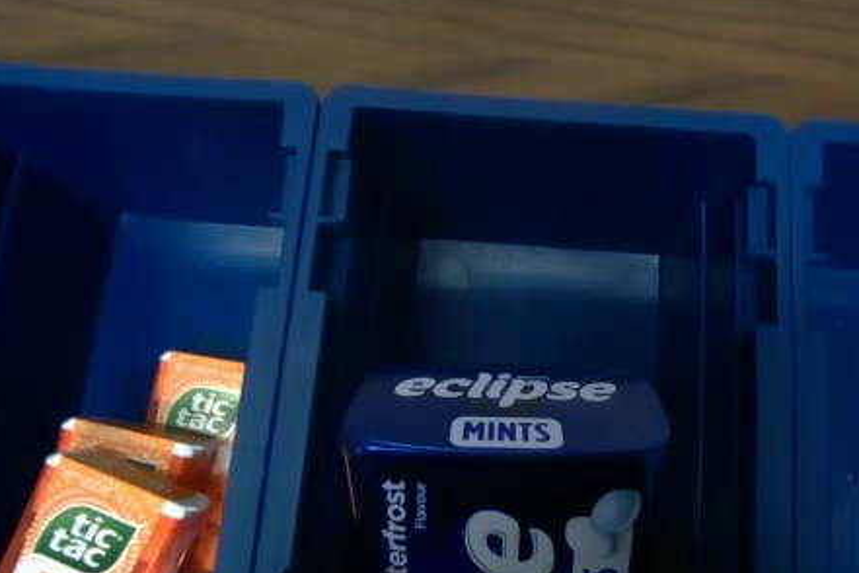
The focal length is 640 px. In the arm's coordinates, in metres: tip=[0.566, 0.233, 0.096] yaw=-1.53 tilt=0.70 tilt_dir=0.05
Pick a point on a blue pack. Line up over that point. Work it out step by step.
Blue pack: at (505, 457)
Going straight down, the gripper lands at: (518, 510)
Offset right in the picture ≈ -0.002 m
Offset up in the picture ≈ 0.008 m
Picture right, in the arm's axes = (cos(yaw), sin(yaw)) = (cos(-1.53), sin(-1.53)) = (0.041, -0.999)
Picture up, in the arm's axes = (-sin(yaw), cos(yaw)) = (0.999, 0.041)
Move = offset right * picture right + offset up * picture up = -0.002 * (0.041, -0.999) + 0.008 * (0.999, 0.041) = (0.008, 0.002) m
Goal = tip + move = (0.566, 0.233) + (0.008, 0.002) = (0.574, 0.235) m
Length of the move = sqrt(0.008^2 + 0.002^2) = 0.008 m
Lined up before moving (within 0.02 m)? 0.008 < 0.02, so yes
